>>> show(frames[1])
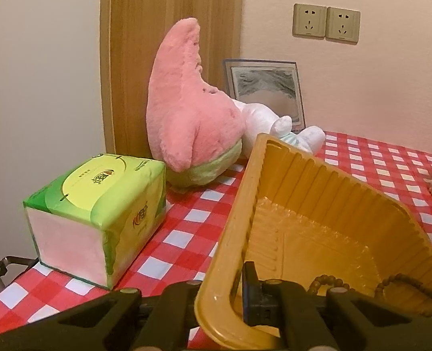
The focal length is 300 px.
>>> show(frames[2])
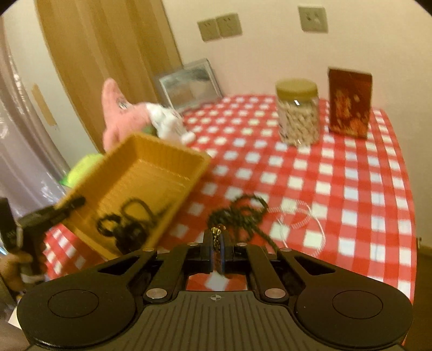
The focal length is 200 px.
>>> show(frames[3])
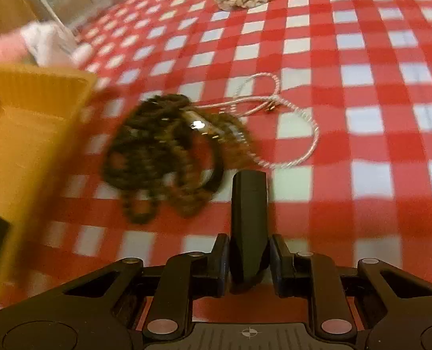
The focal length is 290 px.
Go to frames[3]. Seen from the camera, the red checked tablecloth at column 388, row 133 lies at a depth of 0.183 meters.
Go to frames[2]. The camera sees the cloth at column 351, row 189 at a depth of 0.308 meters.
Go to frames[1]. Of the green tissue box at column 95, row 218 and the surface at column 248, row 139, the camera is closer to the green tissue box at column 95, row 218.
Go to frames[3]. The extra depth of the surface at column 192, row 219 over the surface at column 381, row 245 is 0.061 meters.
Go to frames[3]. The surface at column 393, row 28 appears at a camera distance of 0.240 meters.
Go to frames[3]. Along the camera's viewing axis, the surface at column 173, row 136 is 0.234 meters out.
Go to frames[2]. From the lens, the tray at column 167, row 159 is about 0.440 meters away.
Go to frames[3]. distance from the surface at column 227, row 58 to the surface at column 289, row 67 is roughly 0.076 meters
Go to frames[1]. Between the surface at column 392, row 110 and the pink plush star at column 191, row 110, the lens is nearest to the pink plush star at column 191, row 110.
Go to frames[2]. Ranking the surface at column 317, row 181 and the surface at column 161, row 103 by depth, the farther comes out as the surface at column 161, row 103.
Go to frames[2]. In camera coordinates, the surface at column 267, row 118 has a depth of 0.553 meters.
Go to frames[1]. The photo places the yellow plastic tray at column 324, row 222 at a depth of 0.324 meters.
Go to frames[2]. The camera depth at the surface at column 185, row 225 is 0.351 meters.
